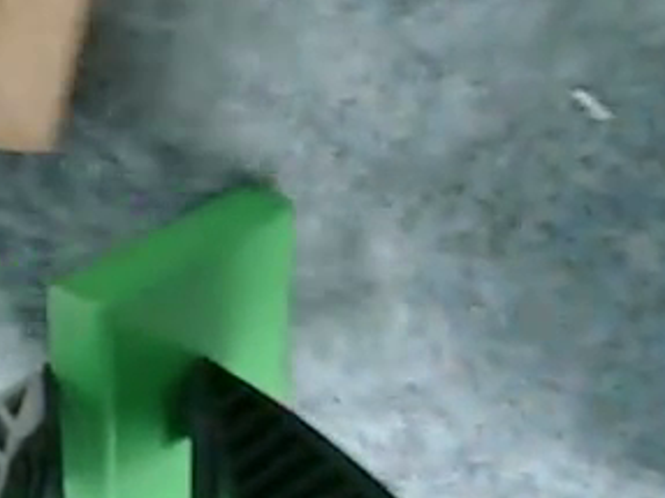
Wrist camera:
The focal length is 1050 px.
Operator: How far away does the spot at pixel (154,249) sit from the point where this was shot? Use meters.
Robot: 0.113 m
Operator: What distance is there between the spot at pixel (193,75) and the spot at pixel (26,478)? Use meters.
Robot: 0.047 m
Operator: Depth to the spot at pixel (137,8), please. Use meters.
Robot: 0.111 m
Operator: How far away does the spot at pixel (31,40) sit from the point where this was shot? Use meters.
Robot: 0.100 m
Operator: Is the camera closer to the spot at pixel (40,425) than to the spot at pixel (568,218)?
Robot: yes
